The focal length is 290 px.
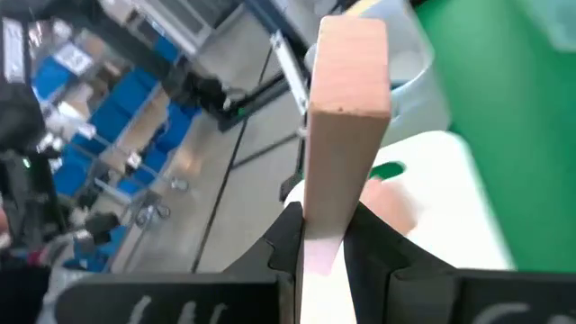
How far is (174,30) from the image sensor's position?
327.7 cm

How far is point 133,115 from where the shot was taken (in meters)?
2.882

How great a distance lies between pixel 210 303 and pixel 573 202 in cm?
24.6

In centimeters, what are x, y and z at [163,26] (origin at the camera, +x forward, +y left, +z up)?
(321.4, 141.0, 153.3)

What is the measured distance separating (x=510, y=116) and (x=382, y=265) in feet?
0.859

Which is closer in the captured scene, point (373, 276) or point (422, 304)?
point (422, 304)

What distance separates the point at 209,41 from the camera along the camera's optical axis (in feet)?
11.408

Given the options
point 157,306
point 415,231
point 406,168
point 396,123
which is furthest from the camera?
point 396,123

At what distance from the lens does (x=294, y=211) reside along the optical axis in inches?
3.73

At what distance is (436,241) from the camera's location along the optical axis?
0.222 metres

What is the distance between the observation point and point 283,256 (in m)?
0.064

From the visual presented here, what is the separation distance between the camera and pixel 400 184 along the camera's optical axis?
22.0cm

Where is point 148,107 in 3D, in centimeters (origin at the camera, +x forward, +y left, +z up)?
(297.1, 144.7, 57.8)

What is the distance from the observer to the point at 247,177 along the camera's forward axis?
213.2 cm

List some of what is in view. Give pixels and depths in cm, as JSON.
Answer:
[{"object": "tan wood bar", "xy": [346, 117], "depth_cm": 5.7}]

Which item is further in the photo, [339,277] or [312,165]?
[339,277]

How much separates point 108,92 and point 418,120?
316.3 cm
